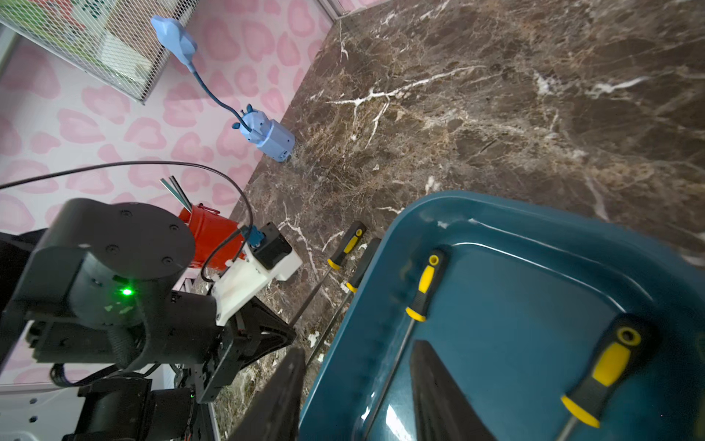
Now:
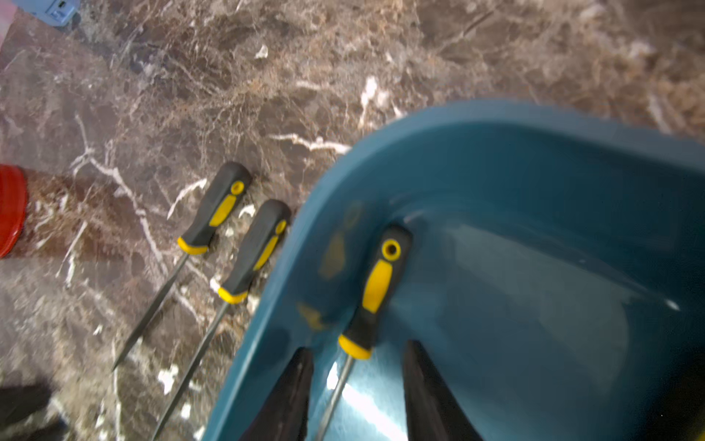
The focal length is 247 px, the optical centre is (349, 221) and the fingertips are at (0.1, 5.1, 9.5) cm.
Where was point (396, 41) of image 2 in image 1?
[444, 158]
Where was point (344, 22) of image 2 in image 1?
[418, 150]
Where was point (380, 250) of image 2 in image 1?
[428, 260]
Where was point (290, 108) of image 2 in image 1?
[388, 193]
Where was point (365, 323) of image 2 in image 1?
[420, 300]
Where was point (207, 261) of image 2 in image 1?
[340, 273]
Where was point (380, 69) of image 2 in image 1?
[435, 172]
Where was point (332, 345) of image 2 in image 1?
[401, 313]
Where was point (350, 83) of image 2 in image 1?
[420, 179]
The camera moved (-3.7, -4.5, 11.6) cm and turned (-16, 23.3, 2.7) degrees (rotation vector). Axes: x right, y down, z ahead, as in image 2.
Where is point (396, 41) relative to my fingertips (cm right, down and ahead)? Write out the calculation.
Same point in image 1: (444, 158)
Lens distortion: small
With the camera's turn undone = (444, 158) rotated by (16, -23.3, -2.7) degrees = (338, 81)
Parallax in x = 338 − 396 = -58 px
Pixels from centre = 338 − 349 = -11 px
Depth = (focal length × move right − pixels from centre × move ahead) ÷ parallax = (247 × (-3.7) − (-11) × 11.6) ÷ (-58) = (-913.9 − (-127.6)) ÷ (-58) = -786.3 ÷ (-58) = 13.6 cm
Right of the camera ≈ 2.6 cm
Down from the camera ≈ -9.2 cm
From the fingertips = (right, down, depth) − fingertips = (2.6, -9.2, 13.6) − (0.1, 5.1, 9.5) = (2.5, -14.3, 4.1) cm
If I closed now, would that point be between the fingertips? no
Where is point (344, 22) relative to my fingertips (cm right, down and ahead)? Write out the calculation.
Same point in image 1: (418, 150)
Lens distortion: small
With the camera's turn undone = (418, 150) rotated by (16, -23.3, -2.7) degrees = (312, 68)
Parallax in y = 68 − 22 = 46 px
Pixels from centre = 68 − 221 = -153 px
Depth = (focal length × move down − pixels from centre × move ahead) ÷ parallax = (247 × (-4.5) − (-153) × 11.6) ÷ 46 = (-1111.5 − (-1774.8)) ÷ 46 = 663.3 ÷ 46 = 14.4 cm
Right of the camera ≈ -0.3 cm
Down from the camera ≈ -10.9 cm
From the fingertips = (right, down, depth) − fingertips = (-0.3, -10.9, 14.4) − (0.1, 5.1, 9.5) = (-0.4, -16.0, 4.9) cm
If I closed now, would that point be between the fingertips? no
